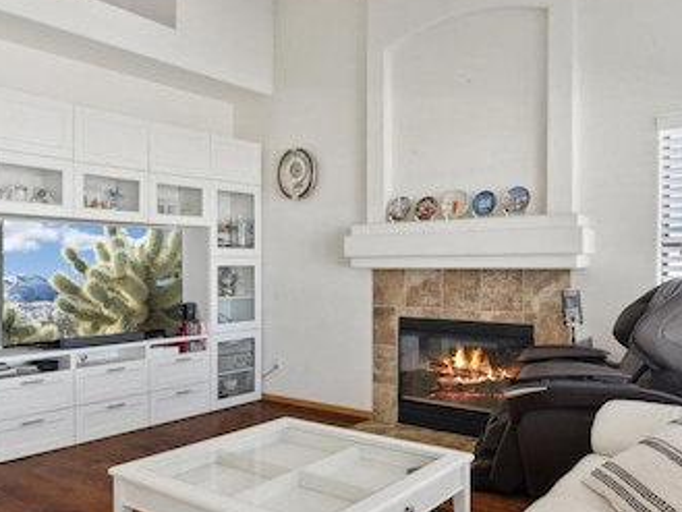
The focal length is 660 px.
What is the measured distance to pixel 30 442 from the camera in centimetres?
381

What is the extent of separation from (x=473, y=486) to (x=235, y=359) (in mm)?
2516

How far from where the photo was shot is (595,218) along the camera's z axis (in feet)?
13.7

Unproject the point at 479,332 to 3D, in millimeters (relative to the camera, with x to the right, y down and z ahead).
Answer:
(930, 520, 4476)

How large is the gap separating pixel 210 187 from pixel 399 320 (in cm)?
171

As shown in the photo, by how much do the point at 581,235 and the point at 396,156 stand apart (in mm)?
1460

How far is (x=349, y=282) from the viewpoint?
16.4ft

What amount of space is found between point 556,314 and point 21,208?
3318mm

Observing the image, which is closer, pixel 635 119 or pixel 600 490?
pixel 600 490

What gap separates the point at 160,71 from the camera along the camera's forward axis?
4665 mm

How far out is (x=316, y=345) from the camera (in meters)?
5.13

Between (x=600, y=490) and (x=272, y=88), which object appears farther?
(x=272, y=88)

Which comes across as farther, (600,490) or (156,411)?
(156,411)

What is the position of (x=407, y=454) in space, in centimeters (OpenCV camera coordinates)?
(24, 71, 235)

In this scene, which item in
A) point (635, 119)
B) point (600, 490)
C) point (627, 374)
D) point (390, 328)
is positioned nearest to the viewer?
point (600, 490)

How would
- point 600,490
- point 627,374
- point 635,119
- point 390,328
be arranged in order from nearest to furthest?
1. point 600,490
2. point 627,374
3. point 635,119
4. point 390,328

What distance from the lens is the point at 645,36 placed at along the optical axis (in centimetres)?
404

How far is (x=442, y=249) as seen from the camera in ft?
14.5

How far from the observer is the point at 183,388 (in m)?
4.73

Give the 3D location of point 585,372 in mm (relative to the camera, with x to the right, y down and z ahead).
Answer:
(1105, 529, 3024)

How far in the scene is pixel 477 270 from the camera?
178 inches

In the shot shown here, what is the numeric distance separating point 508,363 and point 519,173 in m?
1.25

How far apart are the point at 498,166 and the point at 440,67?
2.71 feet
